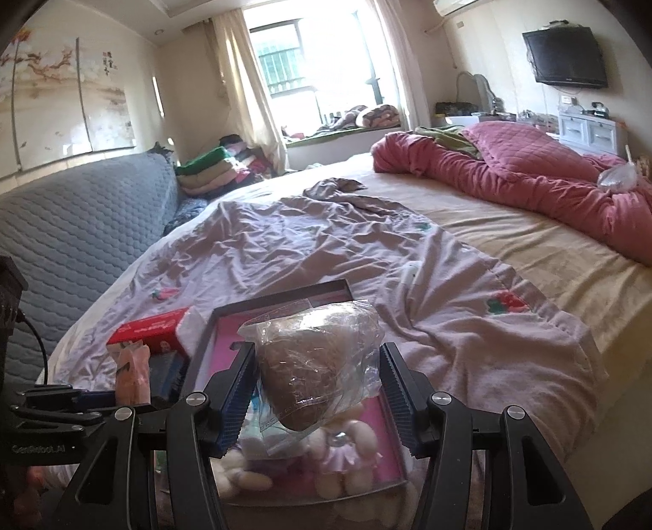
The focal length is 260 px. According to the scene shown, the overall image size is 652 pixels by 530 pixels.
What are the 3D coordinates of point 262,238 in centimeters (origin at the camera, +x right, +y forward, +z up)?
(-18.0, 72.9, 7.5)

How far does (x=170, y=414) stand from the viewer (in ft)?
0.201

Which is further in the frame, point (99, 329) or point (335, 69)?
point (335, 69)

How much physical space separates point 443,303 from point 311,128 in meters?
3.577

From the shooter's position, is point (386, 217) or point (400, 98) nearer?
point (386, 217)

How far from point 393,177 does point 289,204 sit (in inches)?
18.77

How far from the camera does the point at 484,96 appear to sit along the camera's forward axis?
232.0 cm

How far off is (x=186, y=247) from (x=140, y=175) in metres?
0.975

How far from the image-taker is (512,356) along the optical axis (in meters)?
0.224

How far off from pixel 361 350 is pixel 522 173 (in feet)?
2.433

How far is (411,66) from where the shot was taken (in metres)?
2.307

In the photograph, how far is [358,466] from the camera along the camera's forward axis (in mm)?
155

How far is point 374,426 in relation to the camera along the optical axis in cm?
21.2

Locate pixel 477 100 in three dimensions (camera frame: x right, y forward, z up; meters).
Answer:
(1.958, 2.484, 2.171)

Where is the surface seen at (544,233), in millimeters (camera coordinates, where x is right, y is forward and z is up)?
(472, 419, 77)

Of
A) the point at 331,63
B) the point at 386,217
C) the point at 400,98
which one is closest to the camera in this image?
the point at 386,217

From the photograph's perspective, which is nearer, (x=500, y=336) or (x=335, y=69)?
(x=500, y=336)

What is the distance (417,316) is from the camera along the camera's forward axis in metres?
0.338

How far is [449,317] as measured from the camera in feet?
1.029

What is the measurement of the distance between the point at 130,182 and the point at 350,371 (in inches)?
62.95

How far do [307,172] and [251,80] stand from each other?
158.2cm

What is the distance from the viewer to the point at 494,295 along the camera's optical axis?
31.3cm

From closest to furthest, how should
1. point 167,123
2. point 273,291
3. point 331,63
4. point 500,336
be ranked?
point 500,336 < point 273,291 < point 167,123 < point 331,63
